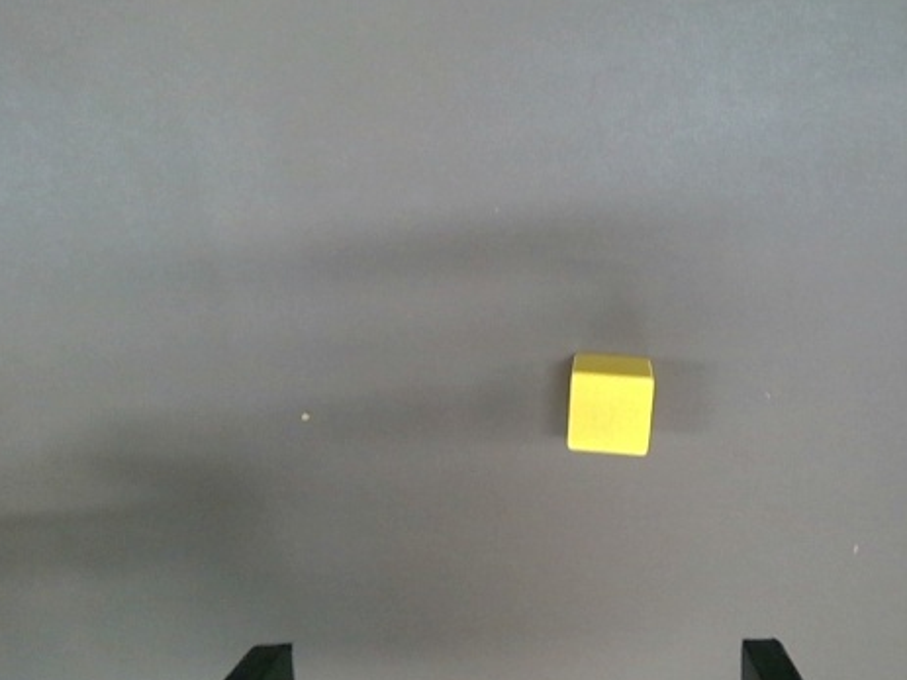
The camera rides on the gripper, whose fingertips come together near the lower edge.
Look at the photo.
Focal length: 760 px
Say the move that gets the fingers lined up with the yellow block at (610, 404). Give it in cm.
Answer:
Jog 3.8 centimeters right and 1.1 centimeters up.
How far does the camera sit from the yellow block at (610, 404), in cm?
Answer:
Depth: 45.5 centimeters.
